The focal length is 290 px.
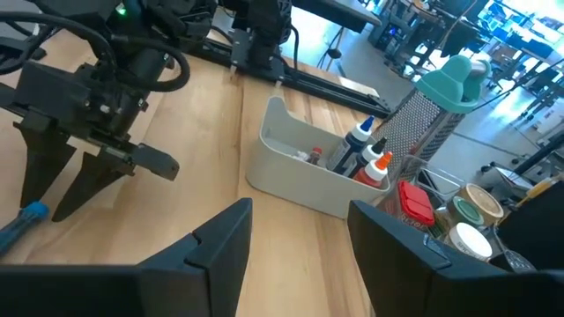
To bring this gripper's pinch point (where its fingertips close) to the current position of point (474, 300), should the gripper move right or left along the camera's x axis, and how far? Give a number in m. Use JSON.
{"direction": "right", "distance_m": 0.022}

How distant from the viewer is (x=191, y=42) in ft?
1.027

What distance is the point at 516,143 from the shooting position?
398.3 centimetres

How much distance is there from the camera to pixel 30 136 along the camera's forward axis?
0.256 m

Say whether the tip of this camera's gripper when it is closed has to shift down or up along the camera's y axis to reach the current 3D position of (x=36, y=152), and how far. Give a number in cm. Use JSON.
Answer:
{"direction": "up", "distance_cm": 2.5}

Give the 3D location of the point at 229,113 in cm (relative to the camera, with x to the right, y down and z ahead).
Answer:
(-9.1, -8.5, 51.7)

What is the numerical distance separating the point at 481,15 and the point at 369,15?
14.415 ft

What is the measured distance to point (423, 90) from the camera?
0.444 m

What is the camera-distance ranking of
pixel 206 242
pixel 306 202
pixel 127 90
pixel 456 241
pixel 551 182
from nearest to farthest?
1. pixel 206 242
2. pixel 127 90
3. pixel 456 241
4. pixel 306 202
5. pixel 551 182

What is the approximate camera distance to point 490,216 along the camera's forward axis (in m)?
0.379

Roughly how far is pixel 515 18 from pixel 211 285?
222.70 inches

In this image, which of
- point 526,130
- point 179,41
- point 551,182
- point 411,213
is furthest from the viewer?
point 526,130

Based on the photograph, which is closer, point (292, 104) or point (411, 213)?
point (411, 213)

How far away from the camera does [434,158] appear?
2793mm

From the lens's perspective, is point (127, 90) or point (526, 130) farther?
point (526, 130)

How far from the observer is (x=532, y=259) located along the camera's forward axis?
1975mm

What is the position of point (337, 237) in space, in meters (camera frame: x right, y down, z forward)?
(0.081, 0.109, 0.404)

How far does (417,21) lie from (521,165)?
94.46 inches

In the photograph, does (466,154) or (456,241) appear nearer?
(456,241)

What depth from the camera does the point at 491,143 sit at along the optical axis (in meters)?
3.588

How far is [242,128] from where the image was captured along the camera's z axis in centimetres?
50.0

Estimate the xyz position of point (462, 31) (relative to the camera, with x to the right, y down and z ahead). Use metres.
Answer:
(2.547, -1.801, 3.955)

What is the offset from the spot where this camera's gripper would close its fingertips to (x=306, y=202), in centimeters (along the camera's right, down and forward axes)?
(2.7, 4.2, 30.3)

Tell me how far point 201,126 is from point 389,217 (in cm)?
41.3

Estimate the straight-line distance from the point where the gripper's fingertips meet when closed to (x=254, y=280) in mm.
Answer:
235

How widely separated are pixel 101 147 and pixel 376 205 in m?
0.381

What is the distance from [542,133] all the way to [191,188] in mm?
5074
